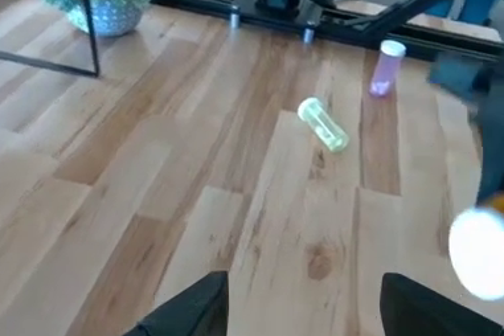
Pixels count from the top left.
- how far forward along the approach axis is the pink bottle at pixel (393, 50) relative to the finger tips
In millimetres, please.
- 421 millimetres ahead.
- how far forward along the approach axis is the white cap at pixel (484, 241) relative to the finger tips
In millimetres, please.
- 131 millimetres ahead.
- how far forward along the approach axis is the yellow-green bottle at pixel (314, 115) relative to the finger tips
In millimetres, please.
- 362 millimetres ahead.
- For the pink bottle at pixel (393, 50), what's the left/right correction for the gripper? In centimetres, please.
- Should be 12.3 centimetres right.
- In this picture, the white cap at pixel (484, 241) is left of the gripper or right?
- The answer is right.
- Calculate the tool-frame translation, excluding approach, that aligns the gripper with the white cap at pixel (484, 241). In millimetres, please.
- Move the gripper 111 millimetres right and 41 millimetres down.
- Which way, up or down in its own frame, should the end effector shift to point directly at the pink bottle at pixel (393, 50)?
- It's up in the gripper's frame.
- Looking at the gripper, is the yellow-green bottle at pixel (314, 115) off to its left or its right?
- My answer: right.
